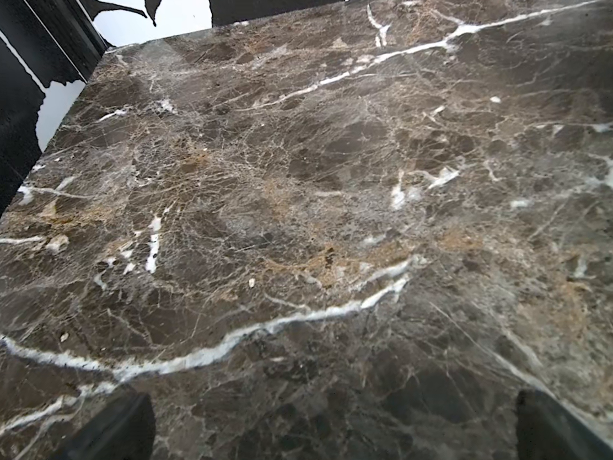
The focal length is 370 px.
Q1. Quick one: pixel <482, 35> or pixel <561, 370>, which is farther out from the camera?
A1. pixel <482, 35>

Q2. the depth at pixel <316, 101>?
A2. 10.7 inches

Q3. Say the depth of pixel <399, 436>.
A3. 5.8 inches

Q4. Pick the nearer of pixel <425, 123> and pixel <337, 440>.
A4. pixel <337, 440>

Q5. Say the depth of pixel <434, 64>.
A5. 10.3 inches

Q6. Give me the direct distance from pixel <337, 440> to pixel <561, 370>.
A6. 3.6 inches

